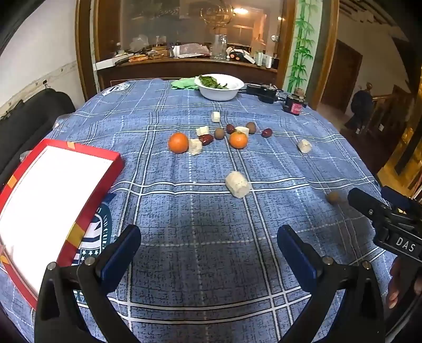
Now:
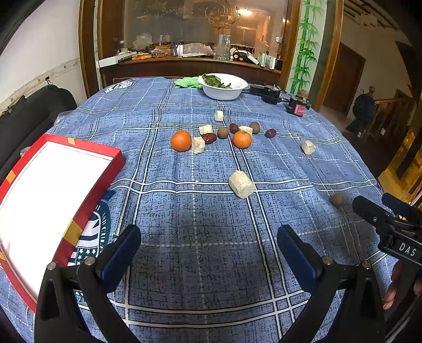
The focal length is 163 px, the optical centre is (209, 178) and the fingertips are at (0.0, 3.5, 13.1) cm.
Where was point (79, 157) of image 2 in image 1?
[79, 161]
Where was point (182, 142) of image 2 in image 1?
[179, 144]
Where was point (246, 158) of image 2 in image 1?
[242, 158]
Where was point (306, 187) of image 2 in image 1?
[302, 185]
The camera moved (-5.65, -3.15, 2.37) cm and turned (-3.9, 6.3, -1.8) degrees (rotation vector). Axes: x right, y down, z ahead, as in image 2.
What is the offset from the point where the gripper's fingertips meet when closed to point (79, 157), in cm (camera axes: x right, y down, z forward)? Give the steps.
Same point in image 1: (79, 161)
Lens distortion: too large to triangulate
Estimated depth ~ 21.9 cm
Right of the camera ~ -23.1 cm
Down from the camera ~ -3.7 cm
From the fingertips = (right, down, depth) - fingertips = (-23.1, -3.7, 21.9) - (0.0, 3.5, 13.1) = (-23.1, -7.2, 8.8) cm
Between the fingers? no
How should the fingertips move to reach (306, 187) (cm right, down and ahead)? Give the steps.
Same point in image 1: (302, 185)
Lens distortion: too large to triangulate
Estimated depth ~ 21.3 cm
Right of the camera ~ 14.7 cm
Down from the camera ~ 1.3 cm
From the fingertips = (right, down, depth) - fingertips = (14.7, 1.3, 21.3) - (0.0, 3.5, 13.1) = (14.7, -2.2, 8.2) cm
Between the fingers? no
